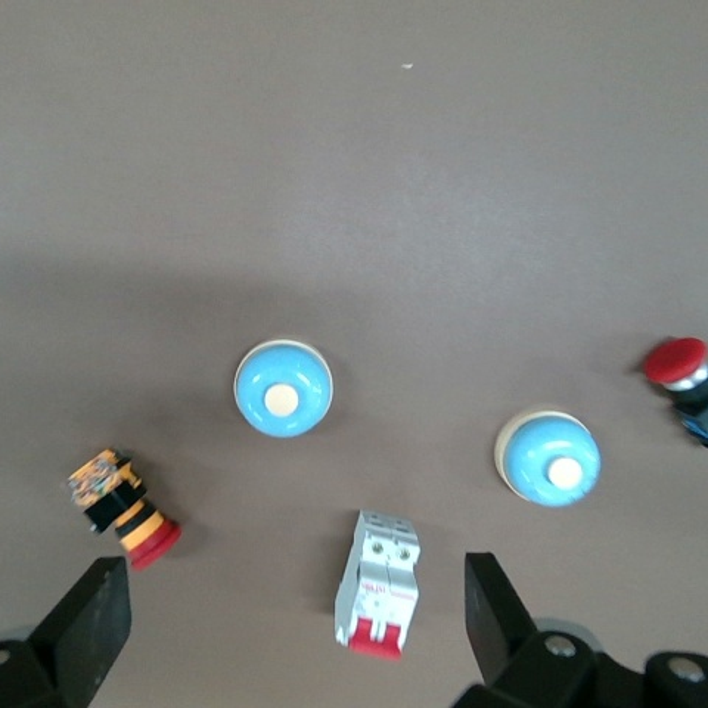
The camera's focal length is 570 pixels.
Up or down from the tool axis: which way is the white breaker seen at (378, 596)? down
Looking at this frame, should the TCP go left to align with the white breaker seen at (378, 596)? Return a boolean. false
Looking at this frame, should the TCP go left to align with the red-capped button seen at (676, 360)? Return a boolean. false
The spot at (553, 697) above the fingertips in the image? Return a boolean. false
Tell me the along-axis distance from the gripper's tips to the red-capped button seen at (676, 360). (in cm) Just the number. 19.5
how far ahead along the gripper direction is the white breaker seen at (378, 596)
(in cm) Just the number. 16.3
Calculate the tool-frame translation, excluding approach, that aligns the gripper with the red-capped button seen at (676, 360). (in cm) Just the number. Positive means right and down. [22.7, -3.5]
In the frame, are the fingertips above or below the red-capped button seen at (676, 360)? below
